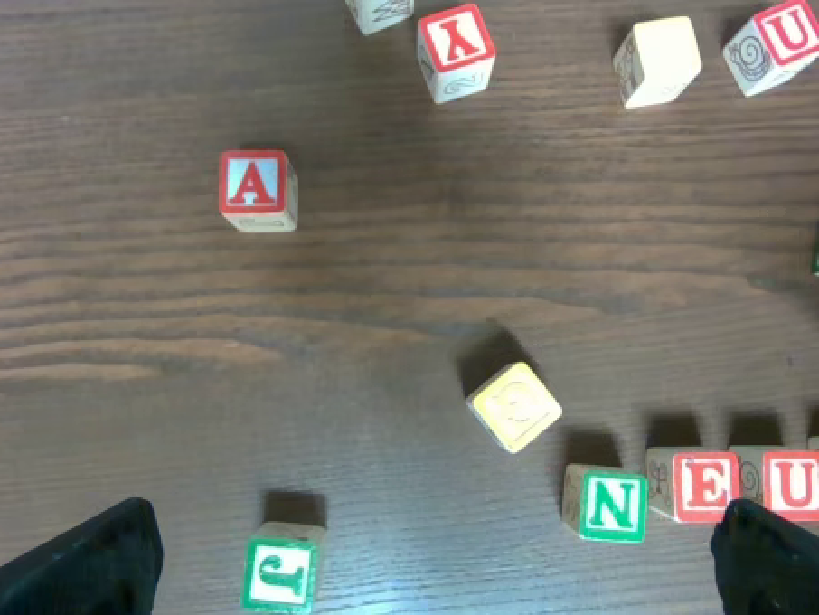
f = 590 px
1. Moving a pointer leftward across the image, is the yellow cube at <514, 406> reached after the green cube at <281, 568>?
no
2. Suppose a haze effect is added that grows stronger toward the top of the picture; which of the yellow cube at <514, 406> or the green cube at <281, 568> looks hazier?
the yellow cube
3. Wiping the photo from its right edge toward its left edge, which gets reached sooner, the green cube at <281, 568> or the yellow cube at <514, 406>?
the yellow cube
